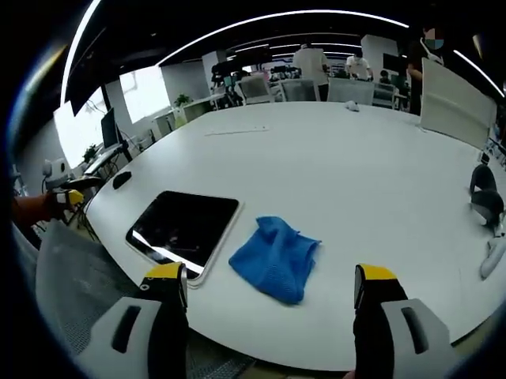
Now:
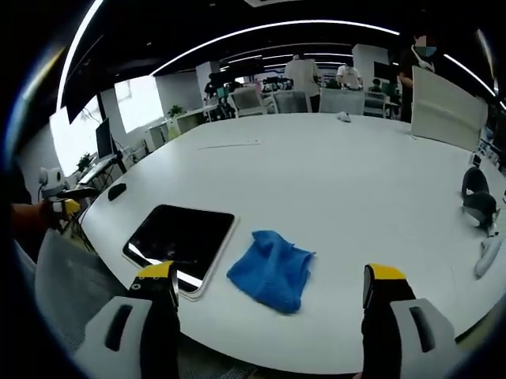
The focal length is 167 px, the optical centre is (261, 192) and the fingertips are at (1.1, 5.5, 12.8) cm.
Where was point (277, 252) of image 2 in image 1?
[282, 239]
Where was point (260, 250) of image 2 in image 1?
[264, 237]
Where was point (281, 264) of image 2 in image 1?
[286, 251]
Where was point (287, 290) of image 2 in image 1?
[290, 279]
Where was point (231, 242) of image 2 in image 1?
[234, 228]
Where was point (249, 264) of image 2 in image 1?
[252, 251]
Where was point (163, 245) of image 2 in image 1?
[166, 231]
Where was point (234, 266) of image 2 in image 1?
[237, 253]
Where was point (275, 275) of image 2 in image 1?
[279, 263]
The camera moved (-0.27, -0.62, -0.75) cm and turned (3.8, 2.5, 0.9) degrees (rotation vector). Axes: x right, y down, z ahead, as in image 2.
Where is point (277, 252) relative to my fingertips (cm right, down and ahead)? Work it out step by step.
Same point in image 1: (282, 239)
Lens distortion: small
With the camera's turn undone = (282, 239) rotated by (-3.8, -2.5, -0.9) degrees = (276, 251)
Parallax in x = 276 − 277 = -1 px, too small to triangulate
Estimated depth ≈ 19.5 cm
Right of the camera ≈ 2.0 cm
Down from the camera ≈ 7.4 cm
Offset = (right, down, depth) − fingertips = (2.0, 7.4, 19.5) − (1.1, 5.5, 12.8) = (0.9, 1.9, 6.7) cm
Between the fingers? no
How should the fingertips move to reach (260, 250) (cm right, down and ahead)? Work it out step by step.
Same point in image 1: (264, 237)
Lens distortion: small
With the camera's turn undone = (264, 237) rotated by (-3.8, -2.5, -0.9) degrees = (258, 249)
Parallax in x = 258 − 260 = -2 px, too small to triangulate
Estimated depth ≈ 20.7 cm
Right of the camera ≈ -0.1 cm
Down from the camera ≈ 7.6 cm
Offset = (right, down, depth) − fingertips = (-0.1, 7.6, 20.7) − (1.1, 5.5, 12.8) = (-1.2, 2.1, 7.9) cm
Between the fingers? no
